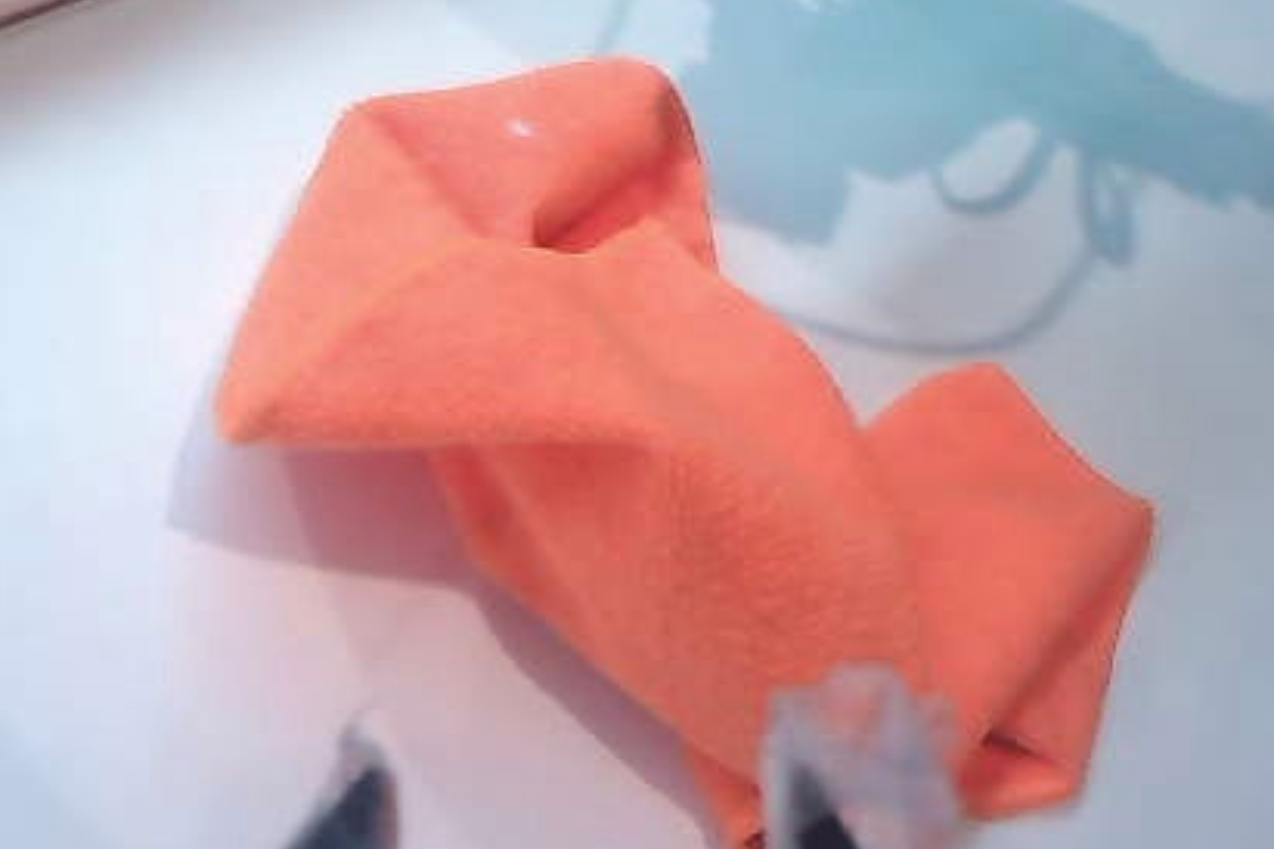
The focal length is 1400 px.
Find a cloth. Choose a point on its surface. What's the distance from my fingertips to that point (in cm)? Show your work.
Where the fingertips would meet: pixel (583, 831), depth ≈ 9.5 cm
Cloth: pixel (491, 295), depth ≈ 24.4 cm
Forward = object depth − fingertip depth = 24.4 − 9.5 = 14.9 cm
Right of the fingertips ≈ -3.1 cm
Down from the fingertips ≈ -3.3 cm
Total distance = √(forward² + right² + down²) = √(14.9² + (-3.1)² + (-3.3)²) = 15.6 cm
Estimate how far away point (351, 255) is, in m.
0.27
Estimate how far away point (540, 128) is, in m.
0.32
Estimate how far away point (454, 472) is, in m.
0.28
